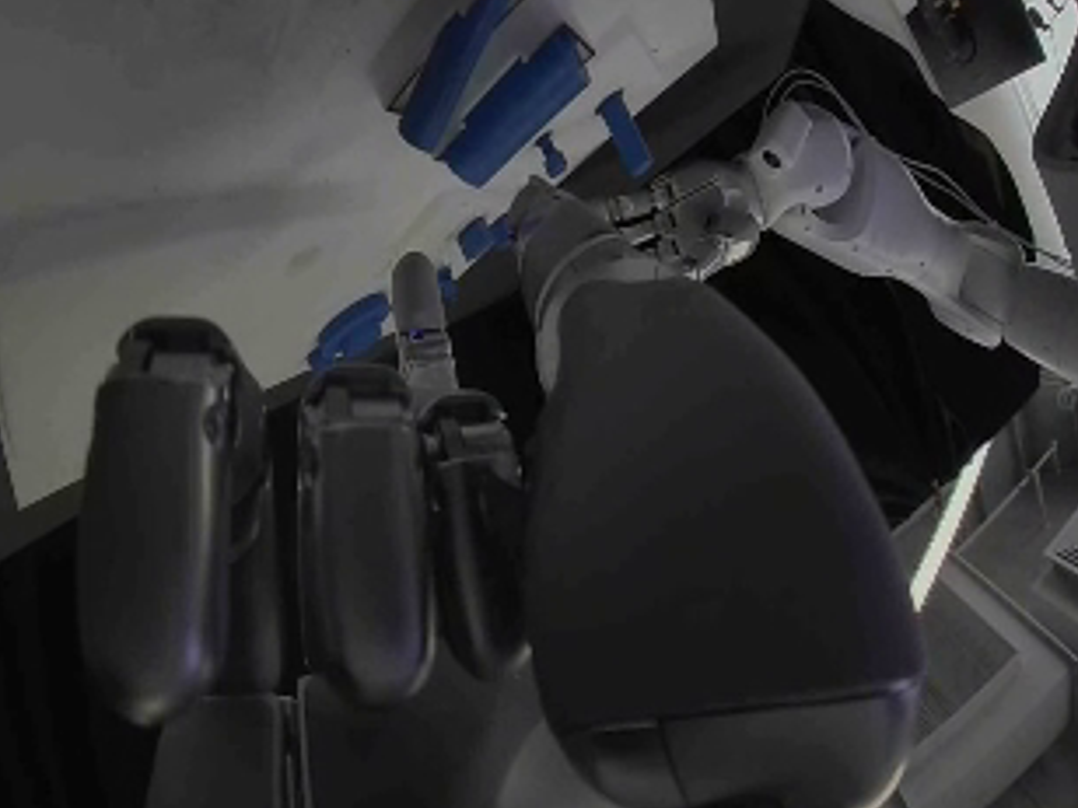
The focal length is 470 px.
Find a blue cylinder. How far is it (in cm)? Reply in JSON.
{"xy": [551, 78], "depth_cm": 18.1}
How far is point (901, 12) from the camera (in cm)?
115.0
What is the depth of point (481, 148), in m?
0.193
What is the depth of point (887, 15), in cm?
114.6
